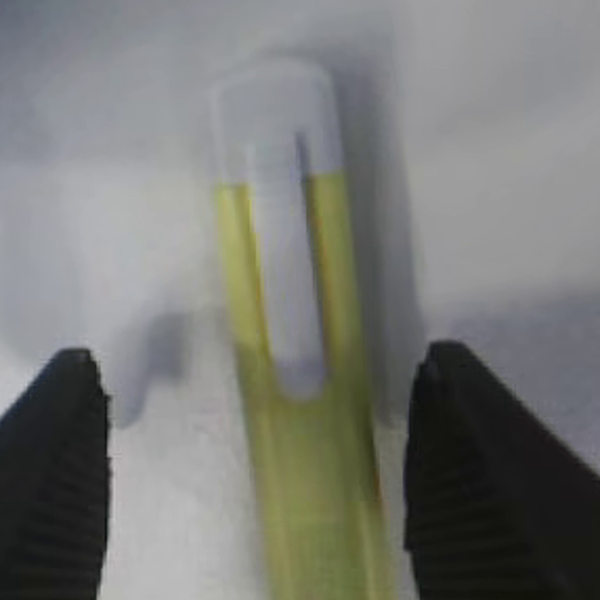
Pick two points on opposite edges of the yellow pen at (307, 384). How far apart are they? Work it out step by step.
Real size ≈ 1.5 cm
Endpoints: (240, 392), (367, 377)
Apparent size = √((367 - 240)² + (392 - 377)²) = 128 px
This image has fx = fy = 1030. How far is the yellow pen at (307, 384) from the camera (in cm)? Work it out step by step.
Depth = focal length · real size / apparent size = 1030 · 1.5 / 128 = 12.1 cm
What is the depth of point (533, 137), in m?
0.120
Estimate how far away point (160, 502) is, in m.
0.134
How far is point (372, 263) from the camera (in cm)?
12.5
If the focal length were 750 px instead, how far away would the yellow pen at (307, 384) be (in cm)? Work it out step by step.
Depth = focal length · real size / apparent size = 750 · 1.5 / 128 = 8.8 cm
